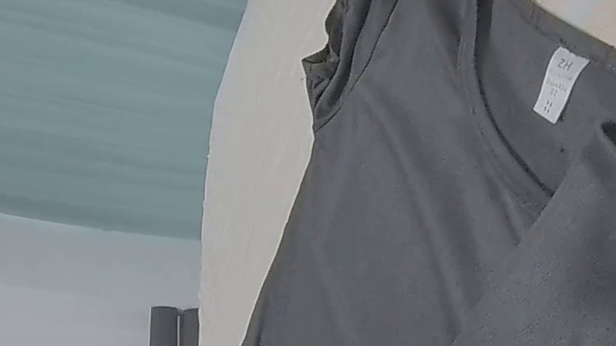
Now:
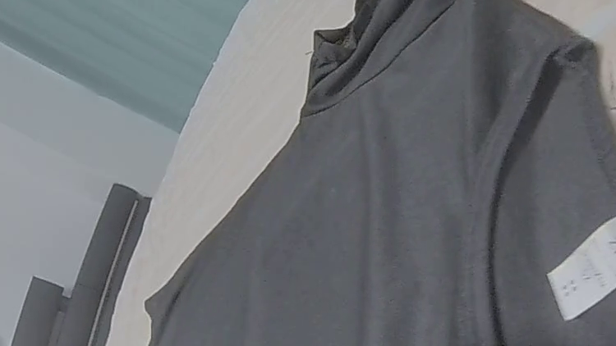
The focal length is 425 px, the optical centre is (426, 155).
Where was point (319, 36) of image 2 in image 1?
[307, 62]
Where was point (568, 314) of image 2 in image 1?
[553, 120]
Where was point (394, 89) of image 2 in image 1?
[382, 70]
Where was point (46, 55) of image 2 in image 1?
[46, 210]
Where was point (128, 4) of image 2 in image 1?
[107, 135]
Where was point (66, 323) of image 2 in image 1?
out of view
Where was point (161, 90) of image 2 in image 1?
[165, 205]
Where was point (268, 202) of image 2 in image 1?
[312, 211]
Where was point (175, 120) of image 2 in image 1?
[188, 226]
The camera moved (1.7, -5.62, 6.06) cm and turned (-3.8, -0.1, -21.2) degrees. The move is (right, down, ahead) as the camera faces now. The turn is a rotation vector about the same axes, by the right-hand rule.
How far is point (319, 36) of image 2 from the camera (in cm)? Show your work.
Same point in image 1: (307, 62)
Lens distortion: small
Corrected for the turn = (307, 62) rotated by (3.8, 0.1, 21.2) degrees = (353, -5)
Parallax in y = -5 - 36 = -41 px
Pixels from centre = -5 - 155 = -160 px
Depth = (focal length · move down - pixels from centre · move ahead) / parallax = (425 · (-5.62) - (-160) · 6.06) / (-41) = (-2388.5 - (-969.6)) / (-41) = -1418.9 / (-41) = 34.6 cm
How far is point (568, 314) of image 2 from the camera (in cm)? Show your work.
Same point in image 1: (553, 120)
Lens distortion: too large to triangulate
Depth by eye ≈ 12.7 cm
